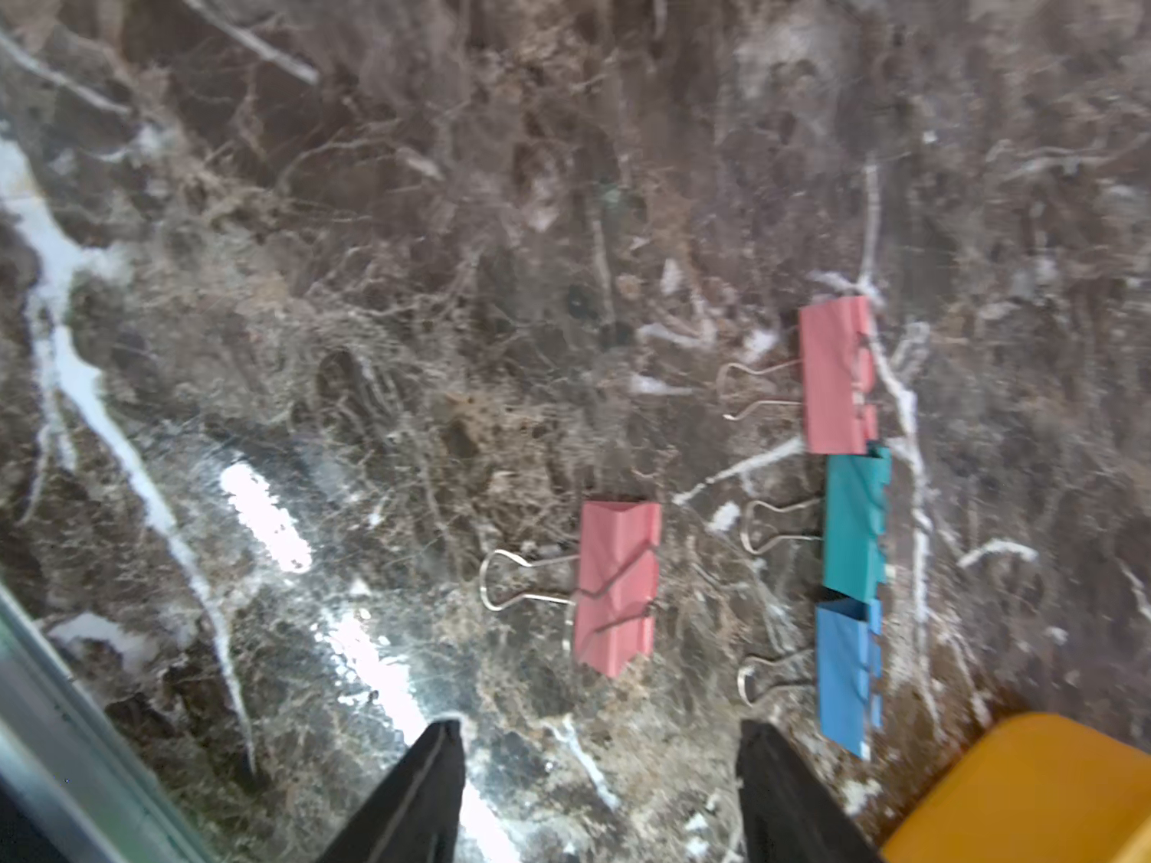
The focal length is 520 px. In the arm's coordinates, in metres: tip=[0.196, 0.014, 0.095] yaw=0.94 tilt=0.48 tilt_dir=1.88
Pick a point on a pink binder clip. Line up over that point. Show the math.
Pink binder clip: at (614, 560)
Spot straight below the gripper: (528, 593)
Error right in the picture ≈ 0.024 m
Error up in the picture ≈ 0.014 m
Picture right, in the arm's axes = (cos(yaw), sin(yaw)) = (cos(0.94), sin(0.94)) = (0.590, 0.808)
Picture up, in the arm's axes = (-sin(yaw), cos(yaw)) = (-0.808, 0.590)
Move = error right * picture right + error up * picture up = 0.024 * (0.590, 0.808) + 0.014 * (-0.808, 0.590) = (0.003, 0.028) m
New position = tip + move = (0.196, 0.014) + (0.003, 0.028) = (0.199, 0.042) m
Distance to move = sqrt(0.003^2 + 0.028^2) = 0.028 m
Lined up before moving (within 0.02 m)? 0.028 >= 0.02, so no
